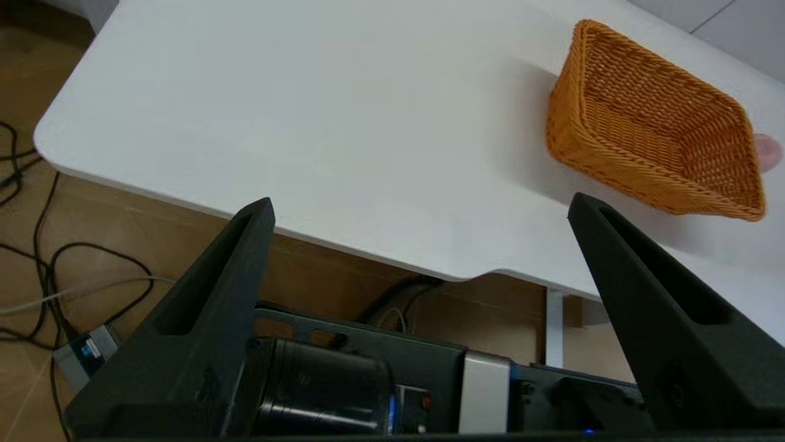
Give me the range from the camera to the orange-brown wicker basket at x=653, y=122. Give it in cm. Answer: It's 57 centimetres away.
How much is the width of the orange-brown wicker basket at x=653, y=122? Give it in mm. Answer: 178 millimetres or so.
